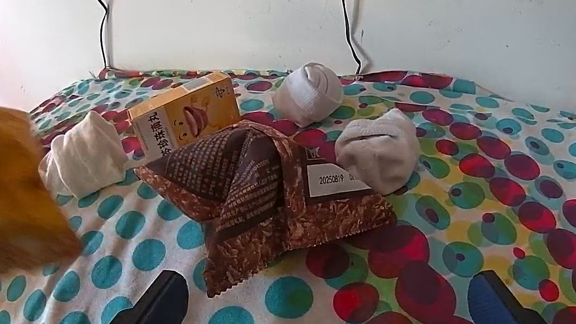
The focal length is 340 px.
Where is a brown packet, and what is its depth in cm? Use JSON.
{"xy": [270, 199], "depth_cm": 14.0}
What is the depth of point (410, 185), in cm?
20.8
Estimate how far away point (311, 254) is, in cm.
17.8
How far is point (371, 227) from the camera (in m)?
0.182
